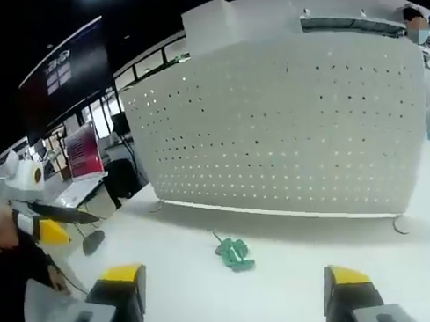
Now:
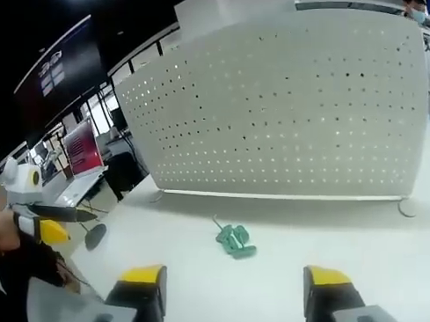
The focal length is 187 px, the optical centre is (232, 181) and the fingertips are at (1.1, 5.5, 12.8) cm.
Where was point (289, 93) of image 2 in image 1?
[292, 112]
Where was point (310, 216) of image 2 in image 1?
[308, 233]
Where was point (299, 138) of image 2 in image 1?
[299, 156]
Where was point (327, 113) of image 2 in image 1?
[327, 134]
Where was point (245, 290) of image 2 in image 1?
[244, 303]
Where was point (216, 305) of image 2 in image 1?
[214, 316]
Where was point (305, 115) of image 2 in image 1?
[306, 134]
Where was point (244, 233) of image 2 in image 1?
[243, 247]
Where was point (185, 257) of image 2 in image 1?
[183, 268]
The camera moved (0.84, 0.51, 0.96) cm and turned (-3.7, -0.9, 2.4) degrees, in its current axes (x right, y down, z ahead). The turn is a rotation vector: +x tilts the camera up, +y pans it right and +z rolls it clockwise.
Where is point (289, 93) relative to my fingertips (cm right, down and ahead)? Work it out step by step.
Match in image 1: (292, 112)
Lens distortion: too large to triangulate
Depth ≈ 27.9 cm
Right of the camera ≈ 9.7 cm
Down from the camera ≈ -14.7 cm
From the fingertips = (right, down, depth) - fingertips = (9.7, -14.7, 27.9) - (1.1, 5.5, 12.8) = (8.6, -20.2, 15.1) cm
Between the fingers? no
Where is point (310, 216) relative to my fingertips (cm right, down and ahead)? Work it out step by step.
Match in image 1: (308, 233)
Lens distortion: small
Corrected for the turn = (308, 233) rotated by (3.7, 0.9, -2.4) degrees = (312, 217)
Parallax in x = 312 - 310 = 2 px, too small to triangulate
Depth ≈ 34.8 cm
Right of the camera ≈ 15.9 cm
Down from the camera ≈ 7.2 cm
From the fingertips = (right, down, depth) - fingertips = (15.9, 7.2, 34.8) - (1.1, 5.5, 12.8) = (14.8, 1.7, 22.0) cm
Between the fingers? no
